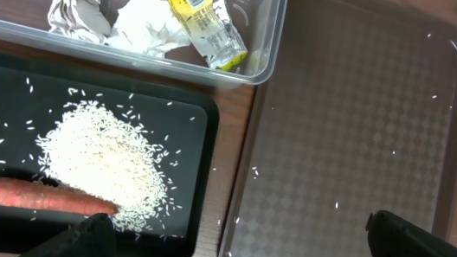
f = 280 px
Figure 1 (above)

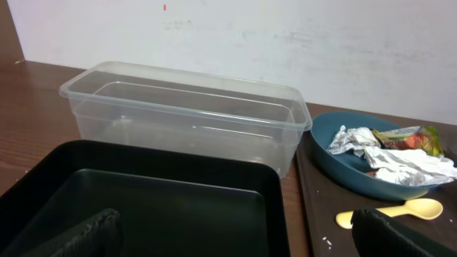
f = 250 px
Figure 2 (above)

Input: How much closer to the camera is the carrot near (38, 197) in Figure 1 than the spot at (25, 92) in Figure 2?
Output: 203 mm.
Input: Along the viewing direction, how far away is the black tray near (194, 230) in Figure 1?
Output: 330 mm.
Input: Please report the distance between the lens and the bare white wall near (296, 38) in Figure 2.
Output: 549 mm.
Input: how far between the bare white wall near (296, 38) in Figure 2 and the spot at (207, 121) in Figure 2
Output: 350 mm.
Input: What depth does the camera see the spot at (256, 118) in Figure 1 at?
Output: 347 mm.
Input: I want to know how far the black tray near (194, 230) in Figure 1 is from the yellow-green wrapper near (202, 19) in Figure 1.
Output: 245 mm.
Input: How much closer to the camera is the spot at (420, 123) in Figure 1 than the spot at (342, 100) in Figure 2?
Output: 230 mm.
